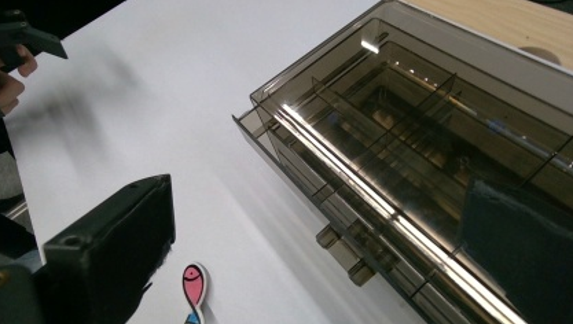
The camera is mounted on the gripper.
Input: For the surface at (17,224) and the surface at (252,210), whose distance to the camera is larger?
Output: the surface at (17,224)
Input: What's the depth of the surface at (136,98) in this frame in cm?
Output: 39.3 centimeters
Input: Checking: how far is the surface at (210,301) from my camera right now in cm?
Output: 24.6 centimeters
Input: Which object, the surface at (249,284) or the surface at (535,66), has more distance to the camera?
Output: the surface at (249,284)
Input: what is distance of the surface at (237,249) to the camera
Measure in cm.
Output: 26.2 centimeters
